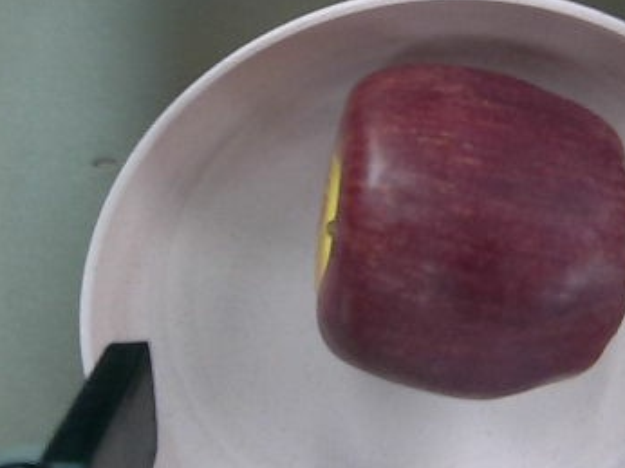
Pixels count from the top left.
<question>Test item: indicate whether the apple is located left or right of the gripper.</question>
<answer>right</answer>
<question>Could you estimate how far the apple is from the camera? (Unit: inches) Roughly is fine. Leave out the unit.</question>
<answer>6</answer>
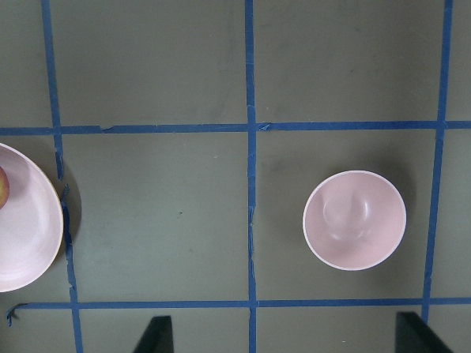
<question>Test item: indicate whether the bowl @ (30, 215) is located left or right of the gripper.</question>
<answer>left</answer>
<question>Could you estimate how far the apple is from the camera? (Unit: inches) Roughly is fine. Leave out the unit.</question>
<answer>17</answer>
